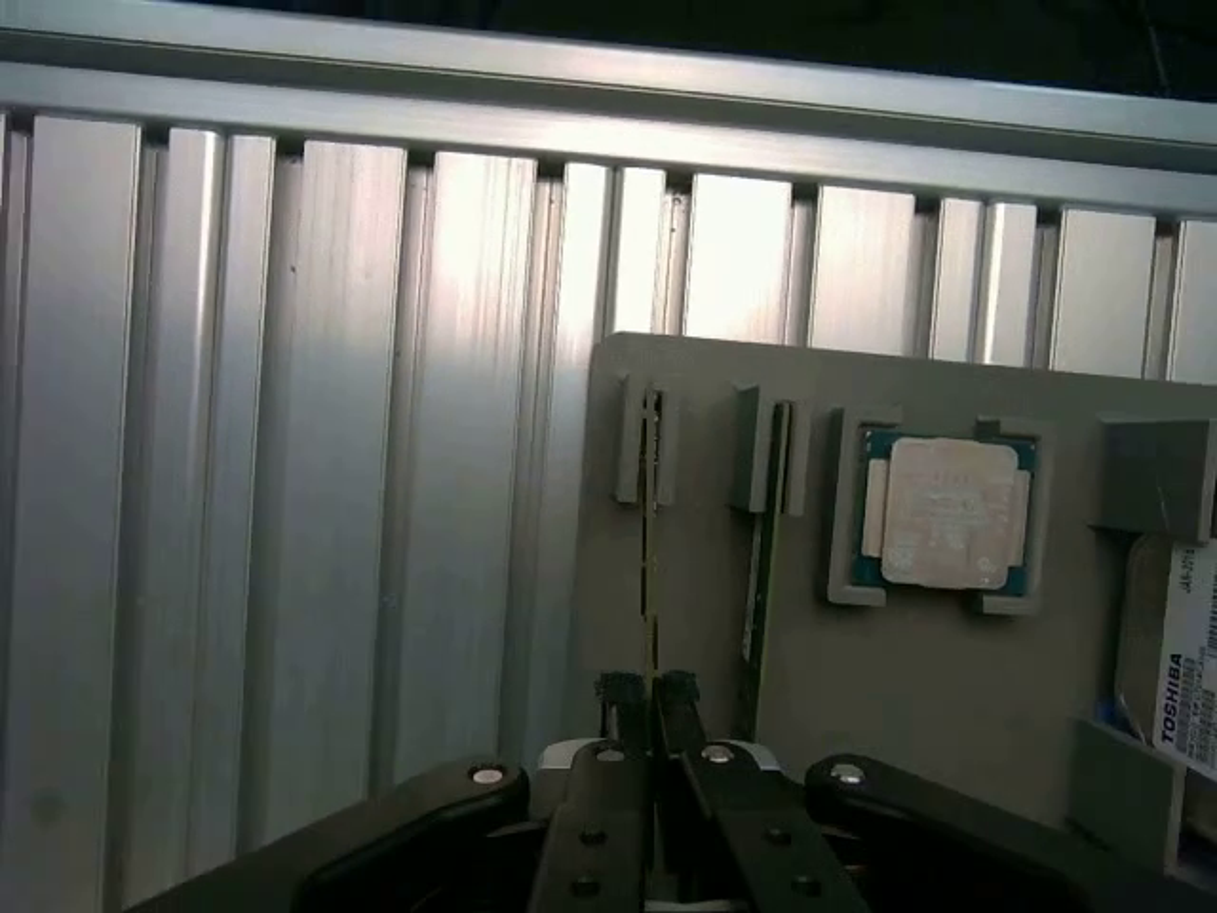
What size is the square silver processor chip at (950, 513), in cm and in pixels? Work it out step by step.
True size: about 4.7 cm
Opposite edges: (868, 507), (1024, 519)
Size in pixels = sqrt((1024 - 868)^2 + (519 - 507)^2) = 156 px
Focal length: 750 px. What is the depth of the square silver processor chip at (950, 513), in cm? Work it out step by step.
Depth = focal length * true size / size in pixels = 750 * 4.7 / 156 = 22.6 cm
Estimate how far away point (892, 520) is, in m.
0.21
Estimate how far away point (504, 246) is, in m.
0.23
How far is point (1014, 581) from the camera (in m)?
0.22
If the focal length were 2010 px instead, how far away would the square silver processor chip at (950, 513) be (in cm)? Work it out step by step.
Depth = focal length * true size / size in pixels = 2010 * 4.7 / 156 = 60.6 cm
